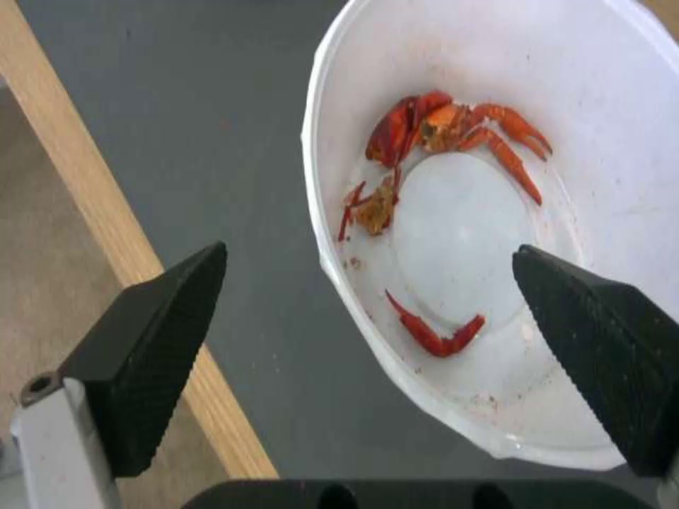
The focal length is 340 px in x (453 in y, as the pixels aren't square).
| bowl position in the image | (602,106) |
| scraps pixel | (453,127) |
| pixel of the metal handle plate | No metal handle plate in view. |
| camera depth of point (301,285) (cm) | 24.2 |
